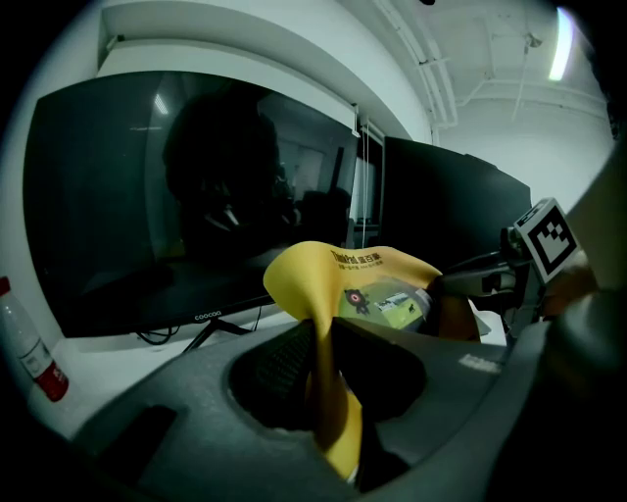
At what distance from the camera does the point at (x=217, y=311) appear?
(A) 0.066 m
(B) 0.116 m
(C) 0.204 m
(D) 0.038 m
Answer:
C
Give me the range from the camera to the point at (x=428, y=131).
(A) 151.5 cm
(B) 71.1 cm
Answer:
A
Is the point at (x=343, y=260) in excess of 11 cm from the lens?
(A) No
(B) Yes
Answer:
B
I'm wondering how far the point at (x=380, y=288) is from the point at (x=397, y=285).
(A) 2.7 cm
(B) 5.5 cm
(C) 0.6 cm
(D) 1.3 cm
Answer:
A
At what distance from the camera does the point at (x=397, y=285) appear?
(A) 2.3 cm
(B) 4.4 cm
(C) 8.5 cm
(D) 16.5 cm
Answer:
D
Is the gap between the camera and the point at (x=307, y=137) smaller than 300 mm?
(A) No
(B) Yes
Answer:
B
